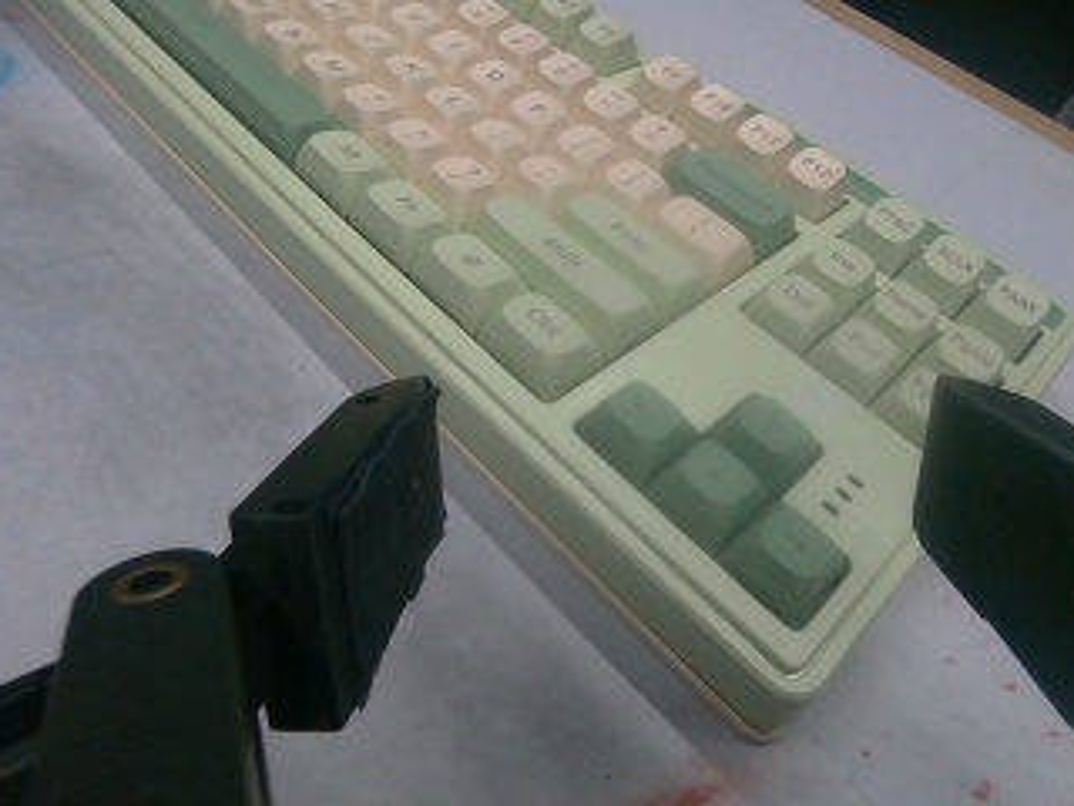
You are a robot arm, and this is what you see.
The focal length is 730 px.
Input: How wide should I open the fingers to get around the Ctrl key at (531, 337)?
Output: 0.022 m
Input: Which one is deeper in the image, the Ctrl key at (531, 337) or the keyboard at (686, 310)?
Output: the keyboard
